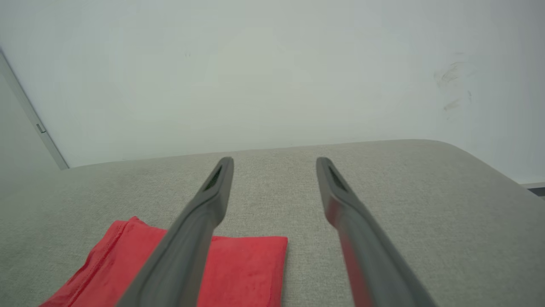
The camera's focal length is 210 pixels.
Operator: Given the point at (456, 291) and the point at (329, 146), return the one closer to the camera.
Robot: The point at (456, 291)
Operator: Guess how far the garment at (238, 268) is from the lens. Give it in centimeters. Answer None if you can't see it.
Robot: 21 cm
